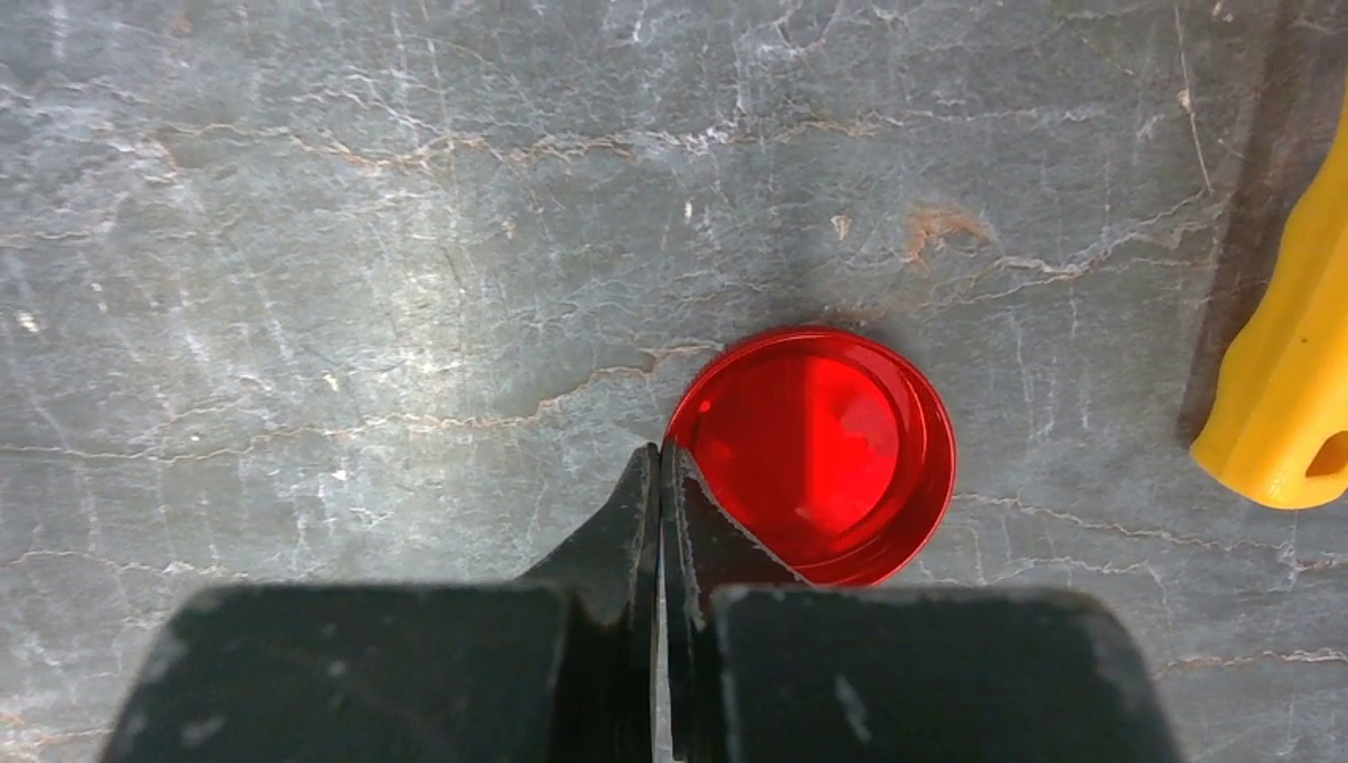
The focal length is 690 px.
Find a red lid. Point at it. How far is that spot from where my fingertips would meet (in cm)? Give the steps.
Where the fingertips would meet: at (663, 461), depth: about 15.0 cm
Red lid: at (811, 422), depth: about 15.7 cm
Forward = object depth - fingertip depth = 15.7 - 15.0 = 0.7 cm
Right of the fingertips: about 3.4 cm
Down from the fingertips: about -0.8 cm
Total distance = sqrt(forward^2 + right^2 + down^2) = sqrt(0.7^2 + 3.4^2 + (-0.8)^2) = 3.6 cm
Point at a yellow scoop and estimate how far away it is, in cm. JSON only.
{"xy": [1270, 445], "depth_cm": 13.8}
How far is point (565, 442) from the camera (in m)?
0.165
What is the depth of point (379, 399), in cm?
16.4
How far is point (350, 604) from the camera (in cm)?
3.4
